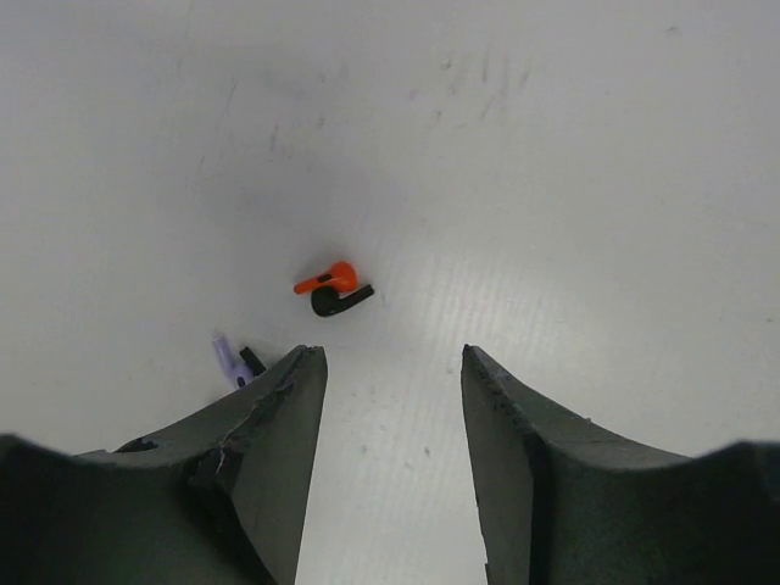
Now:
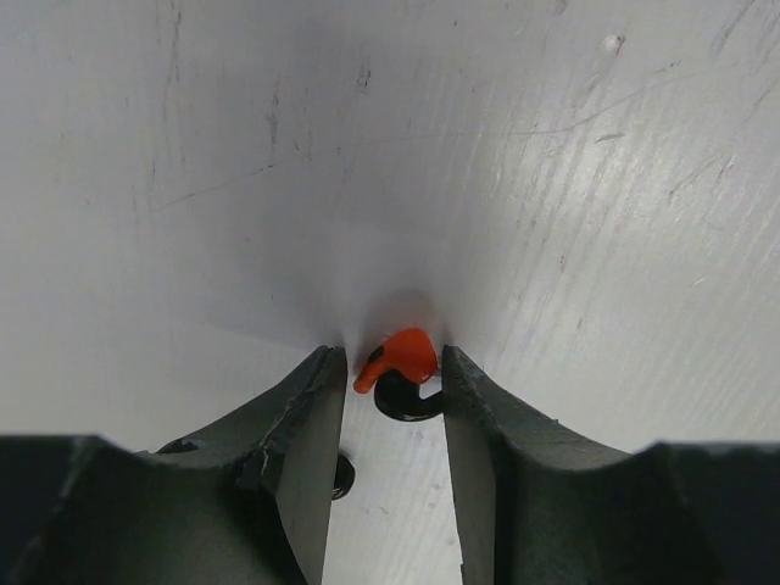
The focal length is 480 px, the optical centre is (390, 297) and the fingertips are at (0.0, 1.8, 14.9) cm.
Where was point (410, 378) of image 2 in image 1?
[337, 286]
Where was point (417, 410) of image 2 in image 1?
[338, 303]
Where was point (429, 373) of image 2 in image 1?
[352, 287]
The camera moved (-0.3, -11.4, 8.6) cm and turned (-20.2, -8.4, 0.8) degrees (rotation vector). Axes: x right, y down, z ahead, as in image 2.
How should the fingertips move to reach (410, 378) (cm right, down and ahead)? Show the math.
In image 1: (337, 286)
Lens distortion: small
With the camera's turn undone = (337, 286) rotated by (20.2, 8.4, -0.8) degrees = (406, 108)
Parallax in y = 108 − 378 = -270 px
Pixels from centre = 108 − 297 = -189 px
Depth = (focal length × move down − pixels from centre × move ahead) ÷ parallax = (480 × (-11.4) − (-189) × 8.6) ÷ (-270) = (-5472 − (-1625.4)) ÷ (-270) = -3846.6 ÷ (-270) = 14.2 cm
Right of the camera = (x − centre x) × depth ÷ focal length = (410 − 390) × 14.2 ÷ 480 = 0.6 cm
Down from the camera = (y − centre y) × depth ÷ focal length = (378 − 297) × 14.2 ÷ 480 = 2.4 cm
From the fingertips = (right, down, depth) − fingertips = (0.6, 2.4, 14.2) − (0.0, 1.8, 14.9) = (0.6, 0.6, -0.7) cm
Is that point where the fingertips would close? yes
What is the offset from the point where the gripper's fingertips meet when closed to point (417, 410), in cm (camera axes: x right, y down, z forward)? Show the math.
In image 1: (338, 303)
Lens distortion: small
With the camera's turn undone = (338, 303) rotated by (20.2, 8.4, -0.8) degrees = (407, 128)
Parallax in y = 128 − 410 = -282 px
Pixels from centre = 128 − 297 = -169 px
Depth = (focal length × move down − pixels from centre × move ahead) ÷ parallax = (480 × (-11.4) − (-169) × 8.6) ÷ (-282) = (-5472 − (-1453.4)) ÷ (-282) = -4018.6 ÷ (-282) = 14.3 cm
Right of the camera = (x − centre x) × depth ÷ focal length = (417 − 390) × 14.3 ÷ 480 = 0.8 cm
Down from the camera = (y − centre y) × depth ÷ focal length = (410 − 297) × 14.3 ÷ 480 = 3.4 cm
From the fingertips = (right, down, depth) − fingertips = (0.8, 3.4, 14.3) − (0.0, 1.8, 14.9) = (0.8, 1.6, -0.6) cm
Is that point where the fingertips would close? yes
